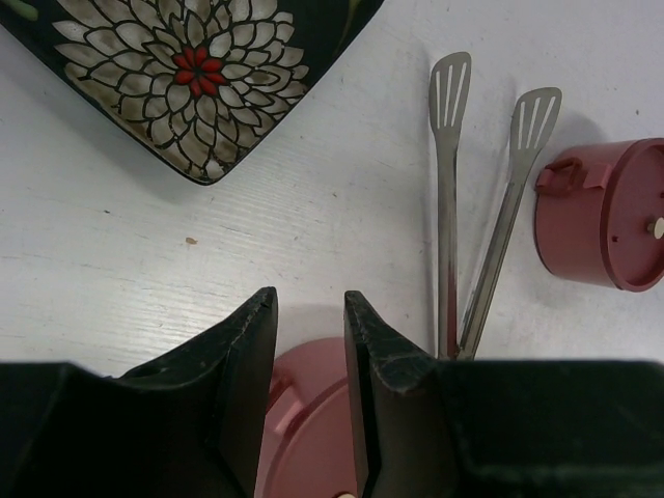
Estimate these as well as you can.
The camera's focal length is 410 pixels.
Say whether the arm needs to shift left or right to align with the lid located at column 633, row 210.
Right
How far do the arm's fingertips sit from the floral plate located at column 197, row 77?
6.3 inches
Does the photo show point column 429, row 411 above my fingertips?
No
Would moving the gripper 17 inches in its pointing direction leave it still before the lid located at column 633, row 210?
No
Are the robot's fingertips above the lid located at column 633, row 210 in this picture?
No
